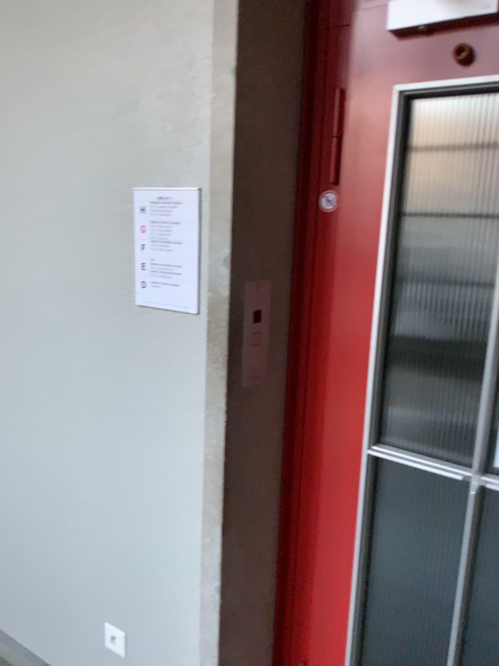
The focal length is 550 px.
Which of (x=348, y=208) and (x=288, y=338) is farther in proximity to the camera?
(x=288, y=338)

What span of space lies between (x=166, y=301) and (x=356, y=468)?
2.18 ft

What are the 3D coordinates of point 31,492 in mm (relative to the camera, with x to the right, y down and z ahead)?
(-754, 575, 1902)

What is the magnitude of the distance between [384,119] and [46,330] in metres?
1.16

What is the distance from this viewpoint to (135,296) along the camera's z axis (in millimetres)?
1469

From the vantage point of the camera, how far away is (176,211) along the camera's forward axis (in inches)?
53.0

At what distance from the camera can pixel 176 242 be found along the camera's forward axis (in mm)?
1357

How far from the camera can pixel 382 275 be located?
1345mm

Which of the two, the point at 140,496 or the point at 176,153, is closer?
the point at 176,153

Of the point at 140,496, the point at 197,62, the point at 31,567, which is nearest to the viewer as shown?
the point at 197,62

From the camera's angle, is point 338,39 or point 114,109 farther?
point 114,109

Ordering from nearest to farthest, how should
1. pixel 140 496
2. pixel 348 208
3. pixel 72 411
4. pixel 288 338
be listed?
pixel 348 208 → pixel 288 338 → pixel 140 496 → pixel 72 411

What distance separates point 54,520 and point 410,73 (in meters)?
1.70

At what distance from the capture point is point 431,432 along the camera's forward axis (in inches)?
148

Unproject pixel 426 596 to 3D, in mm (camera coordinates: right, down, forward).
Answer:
(1294, 1965, 3992)

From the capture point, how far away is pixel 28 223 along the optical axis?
1.69m

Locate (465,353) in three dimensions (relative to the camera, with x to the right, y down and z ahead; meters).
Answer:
(1.44, 0.19, 3.63)

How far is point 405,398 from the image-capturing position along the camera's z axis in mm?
3785

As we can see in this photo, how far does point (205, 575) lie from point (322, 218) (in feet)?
3.14

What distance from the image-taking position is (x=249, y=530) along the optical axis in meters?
1.45

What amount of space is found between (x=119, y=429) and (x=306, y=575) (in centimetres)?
69

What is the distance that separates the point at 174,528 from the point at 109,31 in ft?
4.33

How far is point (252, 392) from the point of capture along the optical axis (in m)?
1.37
